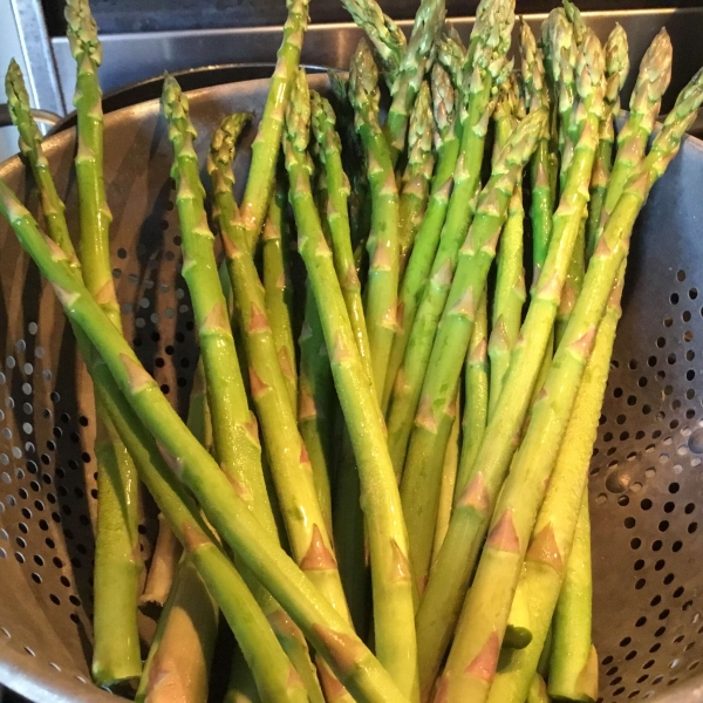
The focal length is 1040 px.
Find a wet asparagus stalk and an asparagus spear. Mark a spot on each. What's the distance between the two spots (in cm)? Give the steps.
Wet asparagus stalk: at (360, 421), depth ≈ 28.5 cm
Asparagus spear: at (107, 445), depth ≈ 29.7 cm
Difference in the image plane ≈ 7.2 cm
Depth difference = 29.7 - 28.5 = 1.2 cm
Distance = √(difference in the image plane² + depth difference²) = √(7.2² + 1.2²) = 7.3 cm
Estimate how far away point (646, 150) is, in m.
0.350
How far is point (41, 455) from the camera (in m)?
0.319
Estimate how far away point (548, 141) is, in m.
0.361
